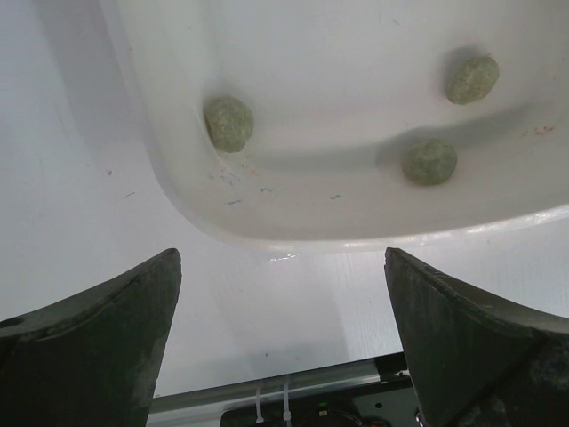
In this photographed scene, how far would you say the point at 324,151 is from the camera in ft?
0.820

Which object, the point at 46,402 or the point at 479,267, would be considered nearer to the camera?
the point at 46,402

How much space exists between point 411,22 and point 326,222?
142 millimetres

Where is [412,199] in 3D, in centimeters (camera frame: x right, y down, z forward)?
(8.1, -0.9, 22.5)

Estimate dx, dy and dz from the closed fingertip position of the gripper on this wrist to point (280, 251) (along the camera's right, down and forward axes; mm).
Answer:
(-1, 2, 42)

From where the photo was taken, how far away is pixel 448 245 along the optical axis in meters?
0.271

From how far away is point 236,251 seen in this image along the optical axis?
0.278 m

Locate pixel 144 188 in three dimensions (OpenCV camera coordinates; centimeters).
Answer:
(-10.9, -2.0, 26.4)

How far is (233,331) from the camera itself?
0.992ft

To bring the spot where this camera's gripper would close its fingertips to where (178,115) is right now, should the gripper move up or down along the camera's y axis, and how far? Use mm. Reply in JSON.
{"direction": "up", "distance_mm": 76}

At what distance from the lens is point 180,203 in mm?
184

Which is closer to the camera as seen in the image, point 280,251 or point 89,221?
point 280,251

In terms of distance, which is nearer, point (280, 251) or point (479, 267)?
point (280, 251)

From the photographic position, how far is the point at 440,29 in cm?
22.4

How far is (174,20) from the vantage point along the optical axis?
22.6 cm

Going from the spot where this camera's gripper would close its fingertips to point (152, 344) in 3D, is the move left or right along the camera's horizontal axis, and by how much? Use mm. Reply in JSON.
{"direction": "left", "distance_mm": 44}

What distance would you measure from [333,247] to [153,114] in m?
0.116

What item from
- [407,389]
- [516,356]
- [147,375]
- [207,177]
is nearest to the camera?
[516,356]

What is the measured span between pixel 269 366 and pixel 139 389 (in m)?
0.224

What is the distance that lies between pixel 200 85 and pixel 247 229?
11.3cm

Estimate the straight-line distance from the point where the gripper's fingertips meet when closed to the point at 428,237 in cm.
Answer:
8.7

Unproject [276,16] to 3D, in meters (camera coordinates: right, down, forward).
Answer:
(-0.007, -0.129, 0.224)

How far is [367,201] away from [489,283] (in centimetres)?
13.6

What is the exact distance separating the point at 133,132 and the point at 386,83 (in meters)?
0.183

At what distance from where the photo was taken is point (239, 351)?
1.014 feet

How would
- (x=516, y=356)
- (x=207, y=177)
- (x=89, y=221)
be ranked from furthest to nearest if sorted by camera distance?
1. (x=89, y=221)
2. (x=207, y=177)
3. (x=516, y=356)

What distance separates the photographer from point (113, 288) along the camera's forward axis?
9.9 cm
